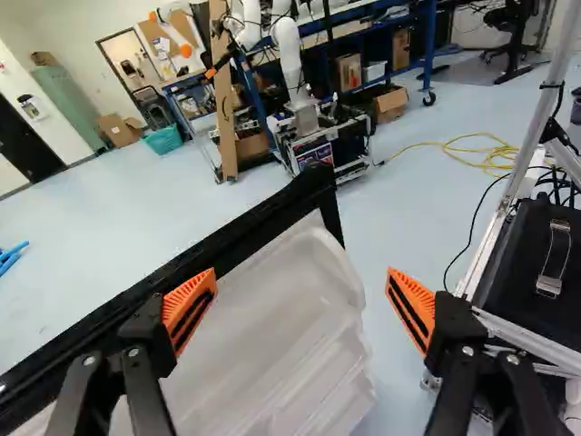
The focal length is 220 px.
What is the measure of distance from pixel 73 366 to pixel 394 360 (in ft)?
2.893

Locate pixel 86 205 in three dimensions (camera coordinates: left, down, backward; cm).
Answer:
(278.6, -28.0, -278.7)

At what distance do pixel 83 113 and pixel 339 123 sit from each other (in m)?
6.127

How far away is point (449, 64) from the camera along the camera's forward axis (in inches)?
127.34

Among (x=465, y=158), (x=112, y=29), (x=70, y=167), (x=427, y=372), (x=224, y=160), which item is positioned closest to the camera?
(x=427, y=372)

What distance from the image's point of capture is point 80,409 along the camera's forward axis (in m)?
0.080

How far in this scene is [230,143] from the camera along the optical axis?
1.982 metres

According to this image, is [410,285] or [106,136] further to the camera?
[106,136]

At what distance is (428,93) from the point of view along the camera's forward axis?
7.357 ft

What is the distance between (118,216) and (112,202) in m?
0.569

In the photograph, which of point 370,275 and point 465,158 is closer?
point 370,275

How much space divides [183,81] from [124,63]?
257.6 cm

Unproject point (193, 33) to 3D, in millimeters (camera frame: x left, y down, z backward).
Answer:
(1766, -3245, -3546)

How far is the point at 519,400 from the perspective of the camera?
0.082m

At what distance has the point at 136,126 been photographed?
16.770 feet

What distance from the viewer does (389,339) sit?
801 mm

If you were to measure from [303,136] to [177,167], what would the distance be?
2.345 meters

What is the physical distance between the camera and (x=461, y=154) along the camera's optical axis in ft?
5.119

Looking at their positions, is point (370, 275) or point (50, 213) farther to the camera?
point (50, 213)

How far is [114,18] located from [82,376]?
23.055 ft

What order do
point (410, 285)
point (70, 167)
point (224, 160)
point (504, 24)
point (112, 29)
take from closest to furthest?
point (410, 285), point (224, 160), point (504, 24), point (112, 29), point (70, 167)

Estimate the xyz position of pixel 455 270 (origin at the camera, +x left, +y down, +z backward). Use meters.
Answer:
(-0.694, 0.192, -0.960)

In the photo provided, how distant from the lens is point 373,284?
99.9cm
